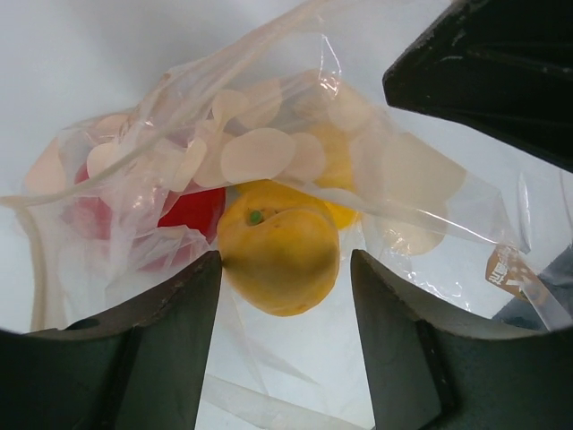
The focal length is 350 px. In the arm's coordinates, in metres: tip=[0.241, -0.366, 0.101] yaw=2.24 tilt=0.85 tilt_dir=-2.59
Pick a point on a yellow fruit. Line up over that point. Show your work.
Yellow fruit: pixel (282, 260)
Going straight down, the gripper lands at: (284, 255)
Offset right in the picture ≈ -0.002 m
Offset up in the picture ≈ -0.001 m
Picture right, in the arm's axes = (cos(yaw), sin(yaw)) = (cos(2.24), sin(2.24)) = (-0.620, 0.784)
Picture up, in the arm's axes = (-sin(yaw), cos(yaw)) = (-0.784, -0.620)
Move = offset right × picture right + offset up × picture up = -0.002 × (-0.620, 0.784) + (-0.001) × (-0.784, -0.620) = (0.002, -0.001) m
New position = tip + move = (0.241, -0.366) + (0.002, -0.001) = (0.243, -0.367) m
Length of the move = √(0.002² + (-0.001)²) = 0.002 m
Lined up before moving (within 0.02 m)? 0.002 < 0.02, so yes
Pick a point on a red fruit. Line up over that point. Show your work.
Red fruit: pixel (192, 210)
Going straight down, the gripper lands at: (284, 255)
Offset right in the picture ≈ -0.043 m
Offset up in the picture ≈ 0.018 m
Picture right, in the arm's axes = (cos(yaw), sin(yaw)) = (cos(2.24), sin(2.24)) = (-0.620, 0.784)
Picture up, in the arm's axes = (-sin(yaw), cos(yaw)) = (-0.784, -0.620)
Move = offset right × picture right + offset up × picture up = -0.043 × (-0.620, 0.784) + 0.018 × (-0.784, -0.620) = (0.013, -0.045) m
New position = tip + move = (0.241, -0.366) + (0.013, -0.045) = (0.254, -0.411) m
Length of the move = √(0.013² + (-0.045)²) = 0.047 m
Lined up before moving (within 0.02 m)? 0.047 ≥ 0.02, so no
